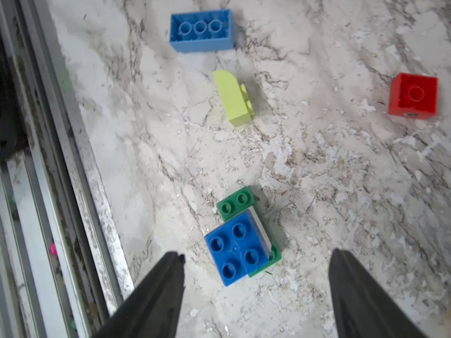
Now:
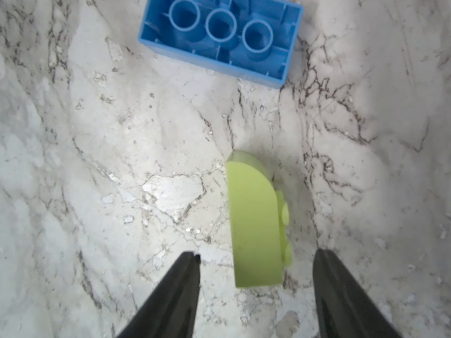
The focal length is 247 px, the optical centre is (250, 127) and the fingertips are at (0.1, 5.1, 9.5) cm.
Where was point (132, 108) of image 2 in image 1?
[171, 81]
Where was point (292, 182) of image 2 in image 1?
[251, 86]
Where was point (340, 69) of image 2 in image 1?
[260, 32]
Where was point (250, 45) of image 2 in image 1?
[213, 30]
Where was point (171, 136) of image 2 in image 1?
[191, 87]
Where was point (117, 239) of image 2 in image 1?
[175, 143]
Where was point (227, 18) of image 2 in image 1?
[202, 24]
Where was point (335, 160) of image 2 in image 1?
[270, 71]
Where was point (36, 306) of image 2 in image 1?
[142, 190]
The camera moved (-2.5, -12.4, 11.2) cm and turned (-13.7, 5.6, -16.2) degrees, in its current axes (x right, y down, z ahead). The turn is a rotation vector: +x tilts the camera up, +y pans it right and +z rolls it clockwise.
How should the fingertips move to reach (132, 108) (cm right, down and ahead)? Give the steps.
Same point in image 1: (171, 81)
Lens distortion: small
Corrected for the turn = (171, 81) rotated by (13.7, -5.6, 16.2) degrees = (162, -14)
Disparity in y = -14 − 108 = -122 px
Pixels from centre = -14 − 127 = -141 px
Depth = (focal length × move down − pixels from centre × move ahead) / disparity = (247 × (-12.4) − (-141) × 11.2) / (-122) = (-3062.8 − (-1579.2)) / (-122) = -1483.6 / (-122) = 12.2 cm
Right of the camera = (x − centre x) × depth / focal length = (132 − 250) × 12.2 / 247 = -5.8 cm
Down from the camera = (y − centre y) × depth / focal length = (108 − 127) × 12.2 / 247 = -0.9 cm
From the fingertips = (right, down, depth) − fingertips = (-5.8, -0.9, 12.2) − (0.1, 5.1, 9.5) = (-5.9, -6.0, 2.7) cm
Between the fingers? no
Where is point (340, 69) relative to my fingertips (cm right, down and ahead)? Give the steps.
Same point in image 1: (260, 32)
Lens distortion: small, but non-square pixels can throw off triangulation
Depth by eye ≈ 12.7 cm
Right of the camera ≈ 4.6 cm
Down from the camera ≈ -2.8 cm
From the fingertips = (right, down, depth) − fingertips = (4.6, -2.8, 12.7) − (0.1, 5.1, 9.5) = (4.5, -7.9, 3.2) cm
Between the fingers? no
